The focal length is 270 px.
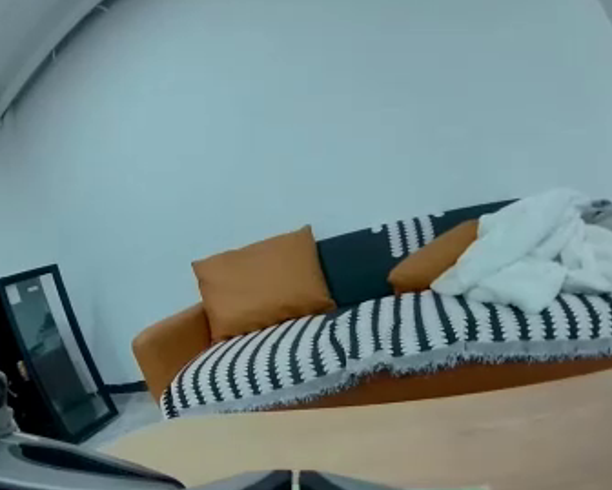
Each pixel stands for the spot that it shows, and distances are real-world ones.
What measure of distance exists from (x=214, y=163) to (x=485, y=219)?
117.7 centimetres

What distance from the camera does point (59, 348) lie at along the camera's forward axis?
1.161 metres

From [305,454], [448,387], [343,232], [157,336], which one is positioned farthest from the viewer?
[343,232]

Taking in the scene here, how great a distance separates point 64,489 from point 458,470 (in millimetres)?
249

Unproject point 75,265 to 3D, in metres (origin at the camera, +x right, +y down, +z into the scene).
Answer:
(-1.613, 0.034, 1.634)

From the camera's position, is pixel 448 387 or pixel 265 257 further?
pixel 265 257

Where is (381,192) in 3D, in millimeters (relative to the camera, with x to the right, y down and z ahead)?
(315, -230, 1192)

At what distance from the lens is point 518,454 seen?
0.145 meters

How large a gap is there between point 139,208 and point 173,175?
294mm

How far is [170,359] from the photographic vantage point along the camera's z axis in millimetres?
797

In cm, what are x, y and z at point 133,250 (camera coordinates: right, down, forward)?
(-100.2, -1.7, 149.4)

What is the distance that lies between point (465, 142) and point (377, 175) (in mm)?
395

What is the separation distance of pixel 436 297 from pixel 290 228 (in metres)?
0.707

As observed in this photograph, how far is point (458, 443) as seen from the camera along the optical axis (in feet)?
0.586

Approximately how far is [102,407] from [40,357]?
1.562ft

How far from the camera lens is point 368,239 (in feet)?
3.771

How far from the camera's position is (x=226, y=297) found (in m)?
1.026

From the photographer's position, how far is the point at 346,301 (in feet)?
3.680

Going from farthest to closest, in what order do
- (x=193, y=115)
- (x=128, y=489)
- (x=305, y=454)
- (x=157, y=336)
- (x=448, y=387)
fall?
(x=193, y=115) → (x=157, y=336) → (x=448, y=387) → (x=305, y=454) → (x=128, y=489)

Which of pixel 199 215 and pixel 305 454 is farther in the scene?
pixel 199 215

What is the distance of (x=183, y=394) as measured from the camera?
69.0cm

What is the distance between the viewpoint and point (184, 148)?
1384 millimetres

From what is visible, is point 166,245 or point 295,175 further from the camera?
point 166,245
